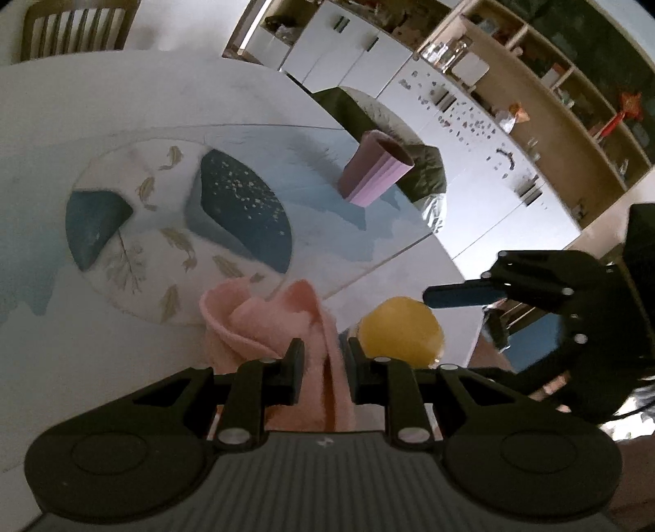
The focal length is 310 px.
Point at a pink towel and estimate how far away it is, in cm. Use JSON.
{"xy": [230, 340], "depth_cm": 18.5}
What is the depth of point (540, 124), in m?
1.535
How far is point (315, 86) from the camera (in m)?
2.238
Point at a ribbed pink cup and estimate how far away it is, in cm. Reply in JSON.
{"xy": [380, 161], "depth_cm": 38.7}
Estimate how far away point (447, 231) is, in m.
2.019
